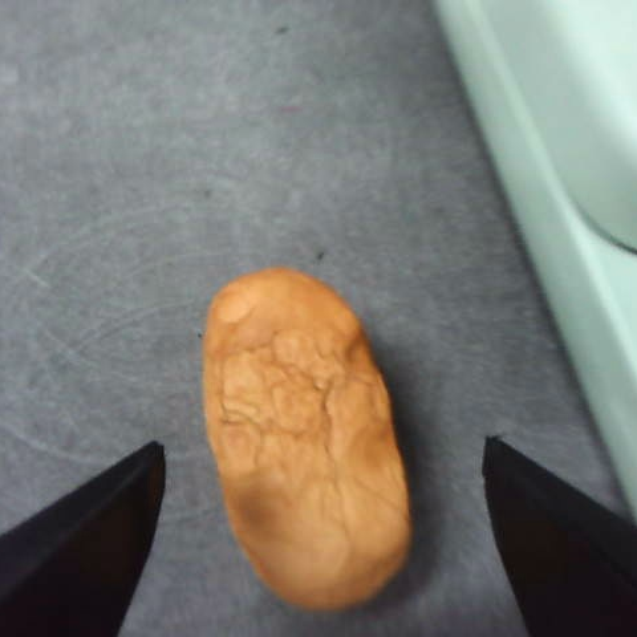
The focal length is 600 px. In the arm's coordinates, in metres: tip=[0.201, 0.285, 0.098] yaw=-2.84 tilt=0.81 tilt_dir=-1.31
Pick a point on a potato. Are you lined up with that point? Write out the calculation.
Potato: pixel (303, 430)
Spot straight below the gripper: (322, 482)
Offset right in the image ≈ -0.005 m
Offset up in the image ≈ 0.012 m
Image right, in the arm's axes = (cos(yaw), sin(yaw)) = (cos(-2.84), sin(-2.84)) = (-0.955, -0.297)
Image up, in the arm's axes = (-sin(yaw), cos(yaw)) = (0.297, -0.955)
Move = offset right × image right + offset up × image up = -0.005 × (-0.955, -0.297) + 0.012 × (0.297, -0.955) = (0.008, -0.010) m
New position = tip + move = (0.201, 0.285) + (0.008, -0.010) = (0.209, 0.275) m
Length of the move = √(0.008² + (-0.010)²) = 0.013 m
Lined up (within 0.02 m)? 0.013 < 0.02, so yes
